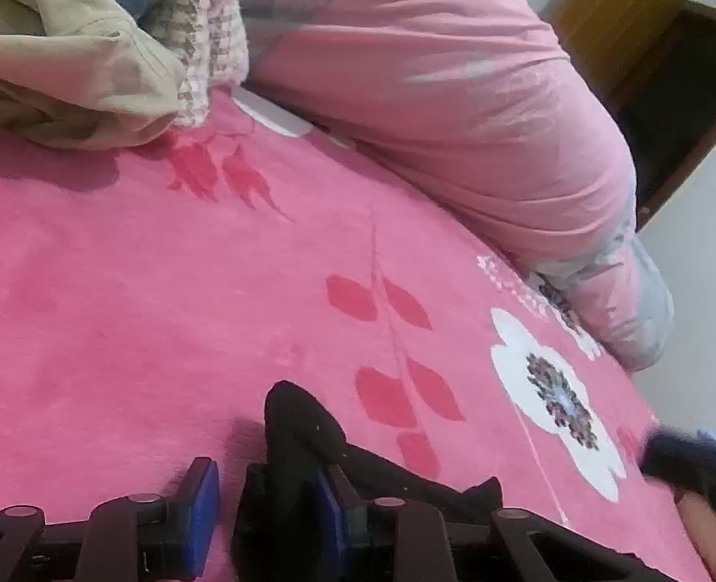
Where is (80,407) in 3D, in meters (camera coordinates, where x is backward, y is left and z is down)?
(-0.141, 0.076, 0.032)

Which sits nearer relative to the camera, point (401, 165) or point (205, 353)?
point (205, 353)

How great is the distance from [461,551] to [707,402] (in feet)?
6.015

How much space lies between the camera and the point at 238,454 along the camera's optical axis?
0.172m

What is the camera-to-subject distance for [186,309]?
21.8 centimetres

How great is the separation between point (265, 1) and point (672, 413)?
1.723 metres

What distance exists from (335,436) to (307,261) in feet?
0.622

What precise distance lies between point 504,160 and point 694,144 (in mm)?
1934

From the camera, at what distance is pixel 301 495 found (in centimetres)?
14.6

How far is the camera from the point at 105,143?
246mm

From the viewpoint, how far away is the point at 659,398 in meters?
1.681

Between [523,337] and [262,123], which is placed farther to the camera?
[523,337]

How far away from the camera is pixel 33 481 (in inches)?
4.41

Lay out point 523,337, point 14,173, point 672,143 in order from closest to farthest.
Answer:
point 14,173, point 523,337, point 672,143

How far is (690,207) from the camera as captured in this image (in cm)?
192.7

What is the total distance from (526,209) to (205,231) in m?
0.538

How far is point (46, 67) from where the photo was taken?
0.174 metres

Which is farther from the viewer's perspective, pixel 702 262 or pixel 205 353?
pixel 702 262

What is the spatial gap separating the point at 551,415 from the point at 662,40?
9.060ft

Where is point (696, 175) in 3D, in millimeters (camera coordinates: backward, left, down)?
(-1957, -1383, -487)

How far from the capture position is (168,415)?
0.540 ft

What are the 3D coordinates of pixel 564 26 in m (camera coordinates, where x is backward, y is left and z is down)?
(-2.109, -0.909, -1.123)

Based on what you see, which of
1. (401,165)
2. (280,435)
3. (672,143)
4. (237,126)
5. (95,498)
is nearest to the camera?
(95,498)
